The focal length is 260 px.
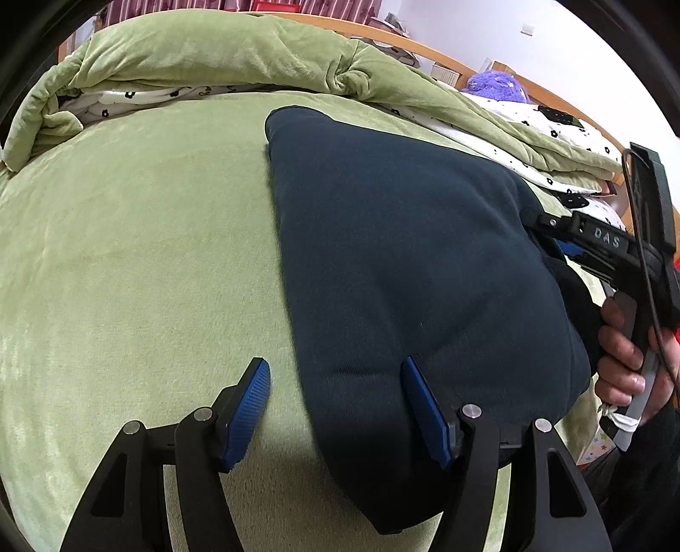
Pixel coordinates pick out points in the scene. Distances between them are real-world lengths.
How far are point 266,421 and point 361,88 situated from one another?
26.08 inches

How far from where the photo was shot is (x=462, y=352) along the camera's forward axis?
4.46 inches

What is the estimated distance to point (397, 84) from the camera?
439 mm

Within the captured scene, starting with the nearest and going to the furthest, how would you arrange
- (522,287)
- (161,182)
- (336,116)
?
(522,287)
(161,182)
(336,116)

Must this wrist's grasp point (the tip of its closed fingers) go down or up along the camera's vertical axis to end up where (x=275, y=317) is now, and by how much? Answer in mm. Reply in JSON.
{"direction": "up", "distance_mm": 22}

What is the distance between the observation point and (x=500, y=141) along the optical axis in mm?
486

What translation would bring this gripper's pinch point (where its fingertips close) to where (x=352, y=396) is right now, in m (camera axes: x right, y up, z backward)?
(0.007, -0.007, 0.027)

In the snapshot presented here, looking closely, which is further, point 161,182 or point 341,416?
point 161,182

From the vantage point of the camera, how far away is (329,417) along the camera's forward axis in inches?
4.05

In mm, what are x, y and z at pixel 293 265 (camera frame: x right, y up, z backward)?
(-24, 17, -145)

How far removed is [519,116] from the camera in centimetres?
50.2

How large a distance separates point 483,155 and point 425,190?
0.529 m

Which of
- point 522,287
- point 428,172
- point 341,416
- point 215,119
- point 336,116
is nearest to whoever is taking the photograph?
point 341,416

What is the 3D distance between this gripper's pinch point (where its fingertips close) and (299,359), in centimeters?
1.9

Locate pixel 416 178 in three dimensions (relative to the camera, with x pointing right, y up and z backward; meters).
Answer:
(0.053, 0.076, -0.154)

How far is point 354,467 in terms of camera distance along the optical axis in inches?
3.57

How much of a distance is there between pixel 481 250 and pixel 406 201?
0.177ft

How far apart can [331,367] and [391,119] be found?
20.62 inches

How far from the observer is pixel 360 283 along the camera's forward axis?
0.413 feet

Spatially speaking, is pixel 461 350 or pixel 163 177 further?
pixel 163 177

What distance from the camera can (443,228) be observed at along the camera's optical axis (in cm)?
14.0

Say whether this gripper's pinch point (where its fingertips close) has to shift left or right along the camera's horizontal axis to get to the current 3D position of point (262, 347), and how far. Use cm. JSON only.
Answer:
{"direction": "left", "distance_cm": 4.0}

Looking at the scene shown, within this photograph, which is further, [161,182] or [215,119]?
[215,119]

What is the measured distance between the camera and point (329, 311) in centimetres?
12.3

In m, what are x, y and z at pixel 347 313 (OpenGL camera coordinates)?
(0.005, -0.008, -0.121)

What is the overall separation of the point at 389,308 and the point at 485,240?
3.24 inches

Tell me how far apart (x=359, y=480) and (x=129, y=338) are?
0.144 m
